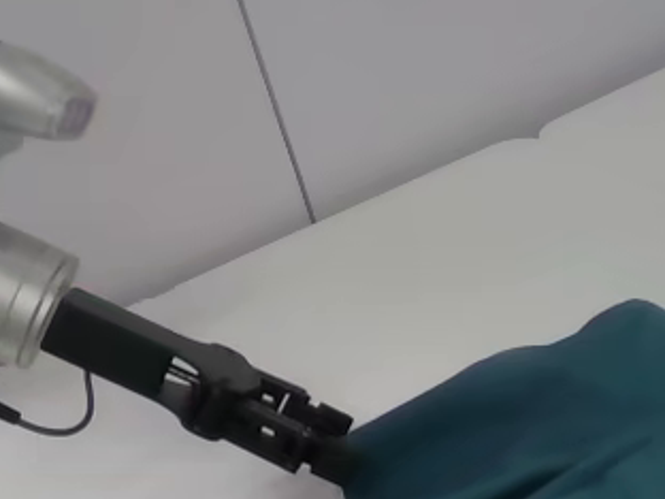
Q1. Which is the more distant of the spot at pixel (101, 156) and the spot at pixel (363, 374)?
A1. I'd go with the spot at pixel (101, 156).

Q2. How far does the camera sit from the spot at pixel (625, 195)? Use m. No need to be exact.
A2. I'd estimate 0.80 meters.

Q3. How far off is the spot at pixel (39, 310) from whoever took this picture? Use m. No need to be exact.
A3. Depth: 0.54 meters.

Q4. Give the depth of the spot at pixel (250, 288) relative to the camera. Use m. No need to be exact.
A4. Close to 0.85 meters.

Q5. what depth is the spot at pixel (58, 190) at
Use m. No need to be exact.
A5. Its depth is about 0.86 meters.

